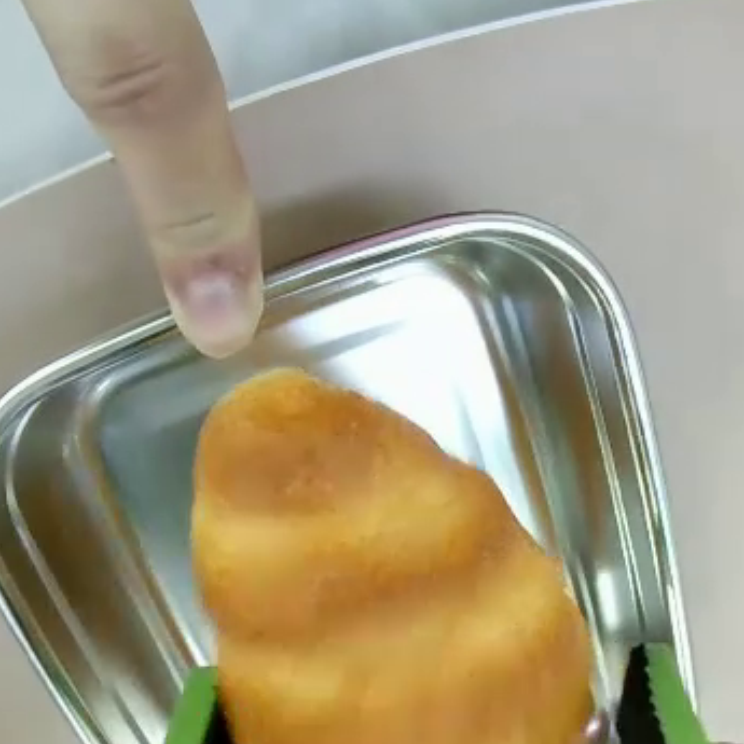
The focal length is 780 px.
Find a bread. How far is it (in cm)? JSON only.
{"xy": [404, 641], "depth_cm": 10.1}
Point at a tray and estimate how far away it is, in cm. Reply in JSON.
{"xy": [481, 324], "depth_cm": 18.4}
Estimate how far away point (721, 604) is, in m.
0.23
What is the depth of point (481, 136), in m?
0.17
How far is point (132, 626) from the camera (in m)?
0.19
